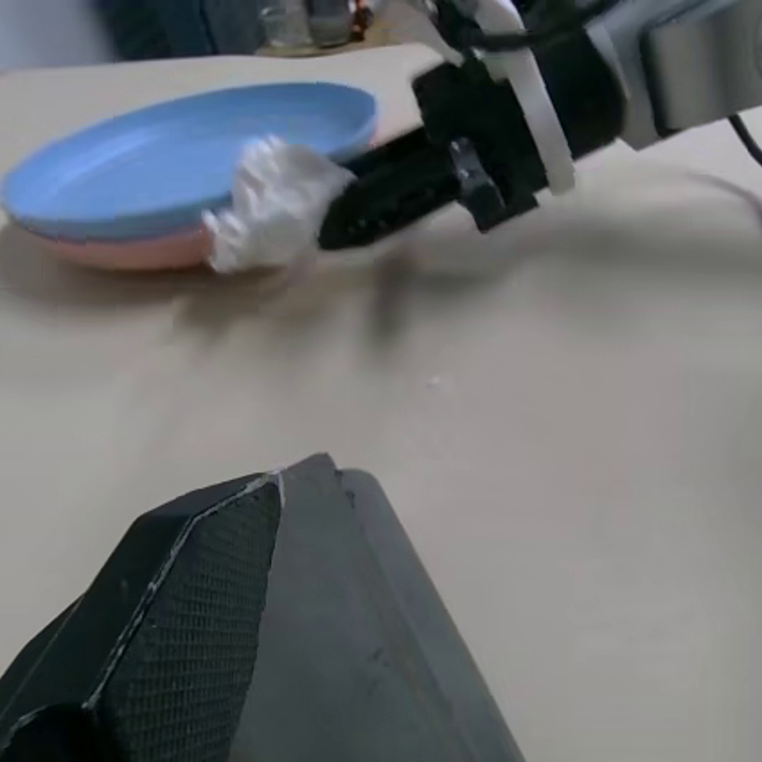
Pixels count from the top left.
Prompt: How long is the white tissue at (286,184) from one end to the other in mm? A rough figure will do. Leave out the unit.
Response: 59

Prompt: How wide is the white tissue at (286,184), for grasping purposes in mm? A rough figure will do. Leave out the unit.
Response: 38

